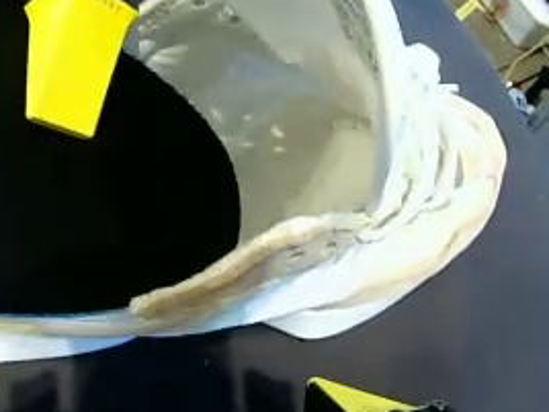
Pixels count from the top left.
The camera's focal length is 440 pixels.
depth at the point at x=455, y=298 = 23.2 cm
which farther the point at x=441, y=42 vs the point at x=9, y=3 = The point at x=441, y=42
the point at x=173, y=13/the point at x=117, y=365 farther from lens = The point at x=117, y=365
the point at x=238, y=400 distance from lens = 17.9 cm
true distance the point at x=441, y=42 to the point at x=455, y=298 = 21.7 cm
